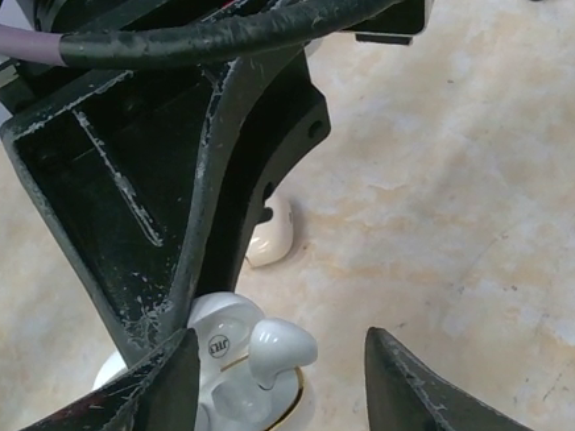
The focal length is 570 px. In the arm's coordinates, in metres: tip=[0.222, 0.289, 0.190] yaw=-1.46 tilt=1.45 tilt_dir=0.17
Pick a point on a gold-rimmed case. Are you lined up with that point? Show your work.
Gold-rimmed case: pixel (259, 423)
Going straight down, the gripper lands at: (287, 345)
Gap right in the picture ≈ -0.013 m
Gap up in the picture ≈ -0.017 m
Picture right, in the arm's axes = (cos(yaw), sin(yaw)) = (cos(-1.46), sin(-1.46)) = (0.111, -0.994)
Picture up, in the arm's axes = (-sin(yaw), cos(yaw)) = (0.994, 0.111)
Move = gap right × picture right + gap up × picture up = -0.013 × (0.111, -0.994) + (-0.017) × (0.994, 0.111) = (-0.018, 0.011) m
Target = tip + move = (0.222, 0.289) + (-0.018, 0.011) = (0.204, 0.300) m
Distance to move = √((-0.018)² + 0.011²) = 0.021 m
Lined up (within 0.02 m)? 0.021 ≥ 0.02, so no
